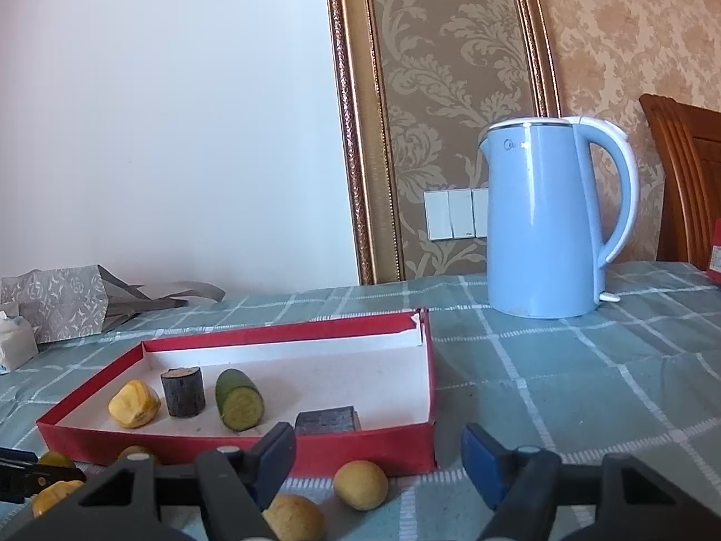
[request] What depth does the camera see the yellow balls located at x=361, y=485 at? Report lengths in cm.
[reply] Approximately 20.1 cm
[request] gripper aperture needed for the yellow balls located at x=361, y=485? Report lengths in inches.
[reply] Approximately 1.2 in
